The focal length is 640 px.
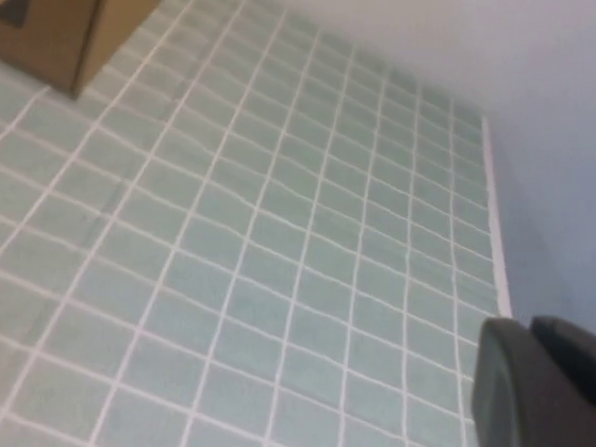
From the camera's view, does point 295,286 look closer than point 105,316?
No

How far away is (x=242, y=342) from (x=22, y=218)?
16.5cm

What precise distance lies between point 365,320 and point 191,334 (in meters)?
0.15

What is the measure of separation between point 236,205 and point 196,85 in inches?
5.91

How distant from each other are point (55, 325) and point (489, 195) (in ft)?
1.61

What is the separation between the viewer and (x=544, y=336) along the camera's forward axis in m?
0.10

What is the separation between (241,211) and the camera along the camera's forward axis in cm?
51.6

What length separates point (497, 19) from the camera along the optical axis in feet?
2.48

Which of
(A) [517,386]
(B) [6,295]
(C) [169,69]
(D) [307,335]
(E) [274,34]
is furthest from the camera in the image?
(E) [274,34]

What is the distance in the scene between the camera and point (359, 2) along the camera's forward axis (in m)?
0.78

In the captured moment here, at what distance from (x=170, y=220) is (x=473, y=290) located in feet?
0.92

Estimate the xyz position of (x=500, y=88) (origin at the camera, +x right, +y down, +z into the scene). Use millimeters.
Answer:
(248, -165, 805)

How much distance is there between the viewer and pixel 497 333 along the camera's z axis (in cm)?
10.6

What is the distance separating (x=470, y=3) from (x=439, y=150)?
0.570 feet

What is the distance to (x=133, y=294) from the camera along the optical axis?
0.42 meters

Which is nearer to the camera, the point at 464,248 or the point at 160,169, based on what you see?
the point at 160,169

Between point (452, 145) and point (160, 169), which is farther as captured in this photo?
point (452, 145)

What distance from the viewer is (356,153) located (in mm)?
649

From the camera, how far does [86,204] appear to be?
0.45 m

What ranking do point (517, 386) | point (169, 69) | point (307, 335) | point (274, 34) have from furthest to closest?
point (274, 34) > point (169, 69) > point (307, 335) > point (517, 386)

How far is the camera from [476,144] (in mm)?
779

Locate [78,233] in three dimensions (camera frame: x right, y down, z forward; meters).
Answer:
(-0.148, 0.007, 0.430)

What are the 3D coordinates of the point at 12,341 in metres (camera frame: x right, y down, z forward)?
(-0.161, 0.067, 0.360)
